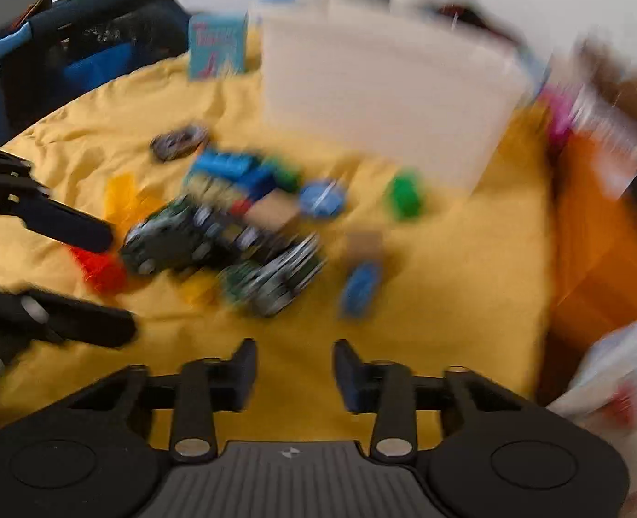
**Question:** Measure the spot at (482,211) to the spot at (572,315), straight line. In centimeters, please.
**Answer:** roughly 12.3cm

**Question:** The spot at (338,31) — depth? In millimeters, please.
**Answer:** Close to 228mm.

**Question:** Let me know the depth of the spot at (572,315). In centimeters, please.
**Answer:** Around 21.8cm.

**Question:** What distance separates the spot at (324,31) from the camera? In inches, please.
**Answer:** Approximately 9.1in.

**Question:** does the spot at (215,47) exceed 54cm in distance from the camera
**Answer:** no

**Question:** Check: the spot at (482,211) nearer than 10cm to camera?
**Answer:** no

